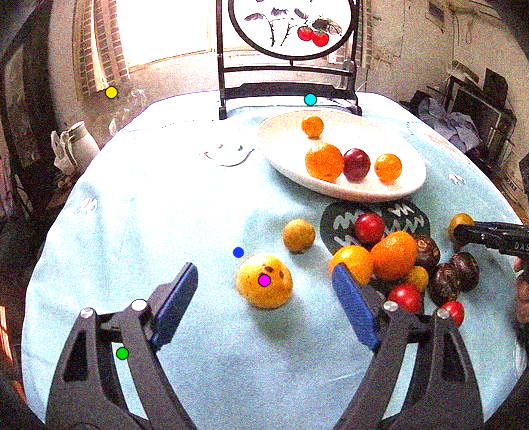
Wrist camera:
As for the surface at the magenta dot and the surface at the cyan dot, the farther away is the surface at the cyan dot.
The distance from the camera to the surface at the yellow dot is 755 millimeters.
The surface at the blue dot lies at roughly 168 millimeters from the camera.
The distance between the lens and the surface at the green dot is 97 millimeters.
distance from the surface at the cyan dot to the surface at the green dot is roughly 643 millimeters
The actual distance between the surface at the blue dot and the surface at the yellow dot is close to 1244 millimeters.
